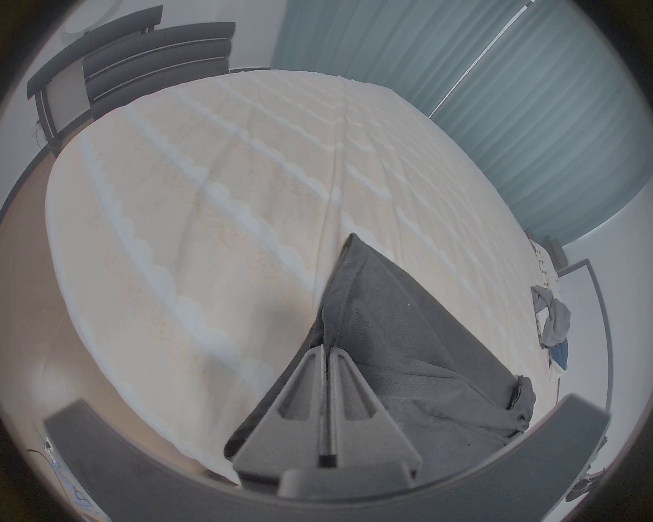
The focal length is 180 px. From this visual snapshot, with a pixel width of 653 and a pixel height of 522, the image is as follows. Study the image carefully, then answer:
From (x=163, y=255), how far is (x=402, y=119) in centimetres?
67.8

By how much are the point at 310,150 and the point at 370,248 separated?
0.455 ft

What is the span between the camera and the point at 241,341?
9.6 cm

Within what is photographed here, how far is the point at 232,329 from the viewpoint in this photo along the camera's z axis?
97mm

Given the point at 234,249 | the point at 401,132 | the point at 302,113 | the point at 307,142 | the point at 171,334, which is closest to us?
the point at 171,334

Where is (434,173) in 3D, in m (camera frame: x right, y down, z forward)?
(0.237, -0.190, 0.321)

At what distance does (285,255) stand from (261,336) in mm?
59

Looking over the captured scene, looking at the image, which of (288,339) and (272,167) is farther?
(272,167)

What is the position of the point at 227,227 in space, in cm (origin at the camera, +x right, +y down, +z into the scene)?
(-7.2, -2.5, 12.0)

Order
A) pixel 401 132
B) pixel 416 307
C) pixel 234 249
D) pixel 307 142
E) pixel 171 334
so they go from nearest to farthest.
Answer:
pixel 171 334, pixel 234 249, pixel 416 307, pixel 307 142, pixel 401 132

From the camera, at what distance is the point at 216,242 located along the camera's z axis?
11.2cm

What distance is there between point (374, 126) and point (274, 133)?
0.240 metres

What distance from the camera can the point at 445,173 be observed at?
1.187 feet

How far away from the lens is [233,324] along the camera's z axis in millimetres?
98

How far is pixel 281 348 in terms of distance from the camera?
0.103 m

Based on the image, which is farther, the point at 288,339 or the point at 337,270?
the point at 337,270

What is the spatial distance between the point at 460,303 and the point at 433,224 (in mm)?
116

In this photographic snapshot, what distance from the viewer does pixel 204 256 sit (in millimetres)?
106

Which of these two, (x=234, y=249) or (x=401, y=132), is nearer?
(x=234, y=249)

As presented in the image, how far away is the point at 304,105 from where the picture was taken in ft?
0.788

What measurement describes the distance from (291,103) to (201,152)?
191mm

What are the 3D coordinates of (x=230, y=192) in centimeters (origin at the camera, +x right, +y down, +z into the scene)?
(-7.9, -5.8, 13.1)

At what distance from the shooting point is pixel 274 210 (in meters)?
0.140
